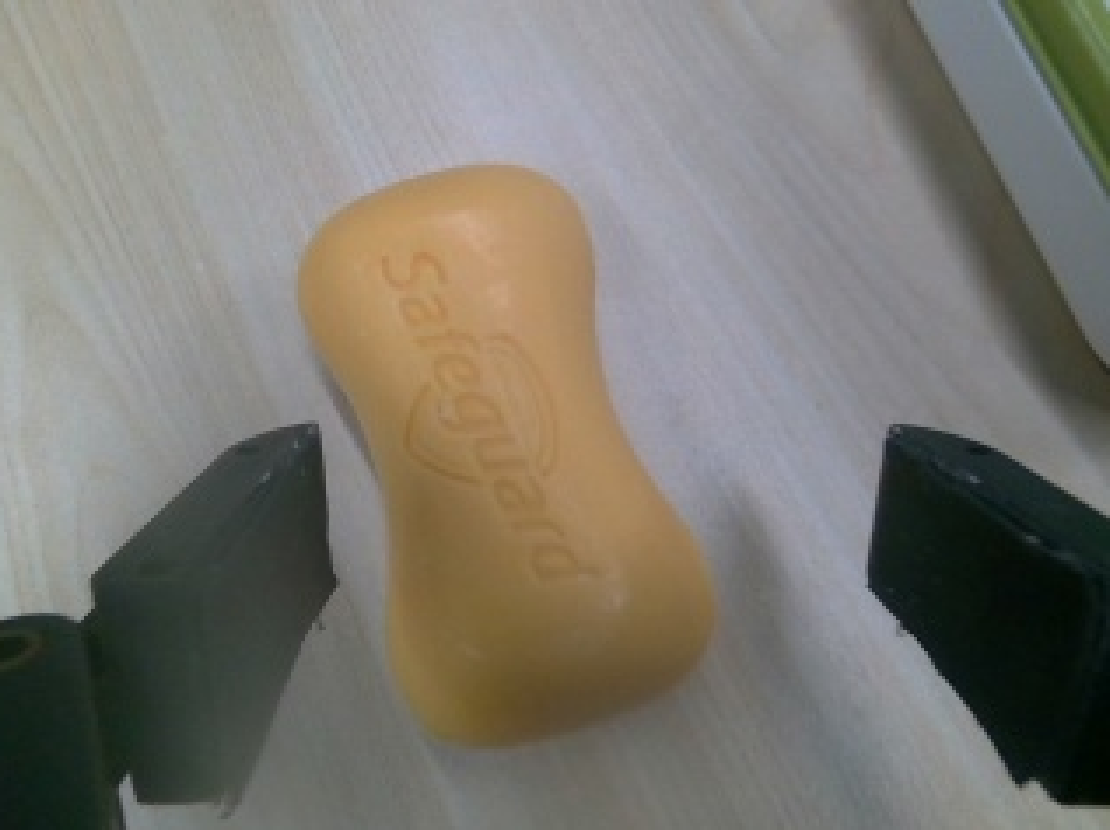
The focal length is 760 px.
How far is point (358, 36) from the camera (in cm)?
16.3
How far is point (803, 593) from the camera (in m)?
0.135
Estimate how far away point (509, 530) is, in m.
0.108
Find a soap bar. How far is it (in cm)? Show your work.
Pixel: (502, 450)
Endpoints: (395, 183), (587, 724)
Apparent size = √((587 − 395)² + (724 − 183)²) = 574 px
True size ≈ 8.9 cm
Distance from the camera = focal length × true size ÷ apparent size = 760 × 8.9 ÷ 574 = 11.8 cm
